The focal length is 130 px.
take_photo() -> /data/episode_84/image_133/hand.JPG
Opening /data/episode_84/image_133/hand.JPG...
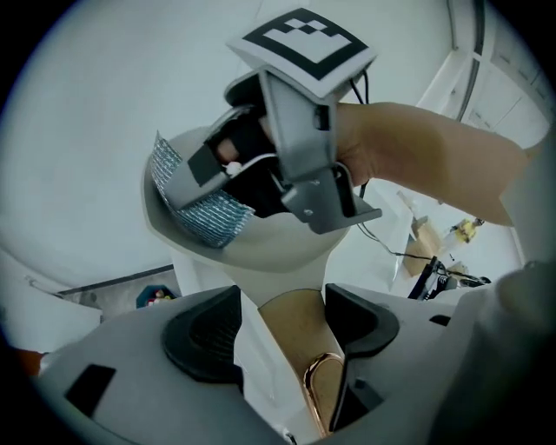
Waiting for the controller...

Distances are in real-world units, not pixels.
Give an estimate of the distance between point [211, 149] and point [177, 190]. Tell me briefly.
The 3D distance between point [211, 149] and point [177, 190] comes to 2.1 inches.

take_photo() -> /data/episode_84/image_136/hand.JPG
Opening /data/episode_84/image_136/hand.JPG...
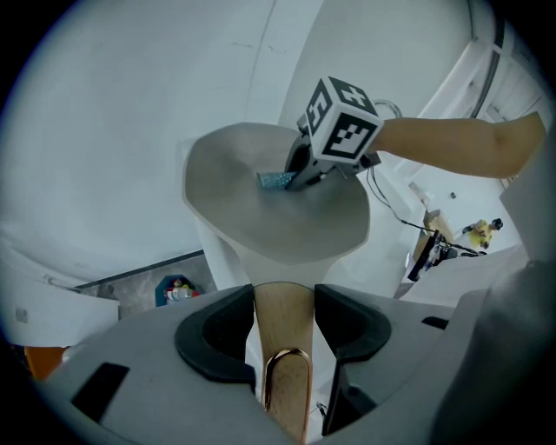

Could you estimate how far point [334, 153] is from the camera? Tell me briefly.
Point [334, 153] sits 5.4 inches from the camera.

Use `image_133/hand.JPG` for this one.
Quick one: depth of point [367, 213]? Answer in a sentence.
Relative to the camera, point [367, 213] sits at a depth of 4.2 inches.

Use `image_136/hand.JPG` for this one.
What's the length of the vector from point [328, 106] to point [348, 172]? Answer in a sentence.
In the real scene, point [328, 106] and point [348, 172] are separated by 4.1 inches, point to point.

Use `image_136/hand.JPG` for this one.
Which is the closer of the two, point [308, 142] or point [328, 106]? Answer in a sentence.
Out of point [308, 142] and point [328, 106], closest to the camera is point [328, 106].

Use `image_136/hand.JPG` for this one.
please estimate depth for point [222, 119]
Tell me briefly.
The camera is separated from point [222, 119] by 9.8 inches.

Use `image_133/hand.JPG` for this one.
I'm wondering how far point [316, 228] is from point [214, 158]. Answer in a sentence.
The segment joining point [214, 158] and point [316, 228] has a length of 3.9 inches.

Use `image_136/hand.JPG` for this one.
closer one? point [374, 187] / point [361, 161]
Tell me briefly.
Depth-wise, of point [374, 187] and point [361, 161], the nearer is point [361, 161].

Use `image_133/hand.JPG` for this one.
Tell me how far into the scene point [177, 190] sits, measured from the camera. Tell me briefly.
The depth at point [177, 190] is 4.0 inches.

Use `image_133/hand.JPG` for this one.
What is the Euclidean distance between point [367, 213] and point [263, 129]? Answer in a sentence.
Measured point to point, point [367, 213] and point [263, 129] are 4.3 inches apart.

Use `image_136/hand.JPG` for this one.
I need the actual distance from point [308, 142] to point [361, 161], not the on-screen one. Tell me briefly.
From point [308, 142] to point [361, 161] it is 3.9 inches.

